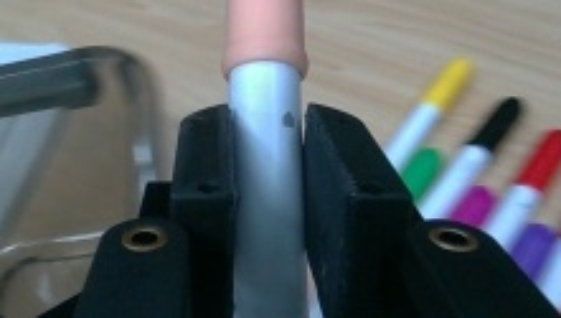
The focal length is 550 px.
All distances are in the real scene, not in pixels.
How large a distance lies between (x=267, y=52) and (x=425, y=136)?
0.822 ft

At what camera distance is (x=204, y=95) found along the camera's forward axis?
383 millimetres

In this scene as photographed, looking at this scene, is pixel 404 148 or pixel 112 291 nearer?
pixel 112 291

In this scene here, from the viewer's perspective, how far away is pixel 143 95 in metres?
0.217

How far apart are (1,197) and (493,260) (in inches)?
13.48

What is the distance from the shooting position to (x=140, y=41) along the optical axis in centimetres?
42.1

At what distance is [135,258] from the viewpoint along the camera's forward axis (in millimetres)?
68

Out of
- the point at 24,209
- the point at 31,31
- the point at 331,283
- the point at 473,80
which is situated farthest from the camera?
the point at 31,31

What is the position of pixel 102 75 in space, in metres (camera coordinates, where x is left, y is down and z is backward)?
(0.081, -0.038, -0.241)

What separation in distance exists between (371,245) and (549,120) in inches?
11.99

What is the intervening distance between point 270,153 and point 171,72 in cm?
32.1

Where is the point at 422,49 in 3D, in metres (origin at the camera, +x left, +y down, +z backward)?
(-0.095, -0.075, -0.386)

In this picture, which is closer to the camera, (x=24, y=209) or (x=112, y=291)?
(x=112, y=291)

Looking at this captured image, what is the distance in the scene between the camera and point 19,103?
249mm

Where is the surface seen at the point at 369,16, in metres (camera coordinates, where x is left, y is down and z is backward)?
(-0.064, -0.105, -0.410)

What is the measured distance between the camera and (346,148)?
0.088 metres

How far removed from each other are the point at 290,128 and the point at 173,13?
0.367m

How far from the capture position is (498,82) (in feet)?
1.194

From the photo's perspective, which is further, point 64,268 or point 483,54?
point 483,54

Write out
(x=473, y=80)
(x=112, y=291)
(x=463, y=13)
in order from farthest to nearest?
1. (x=463, y=13)
2. (x=473, y=80)
3. (x=112, y=291)

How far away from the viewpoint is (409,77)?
373 mm

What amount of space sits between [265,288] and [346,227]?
20 mm

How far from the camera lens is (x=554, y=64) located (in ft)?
1.205
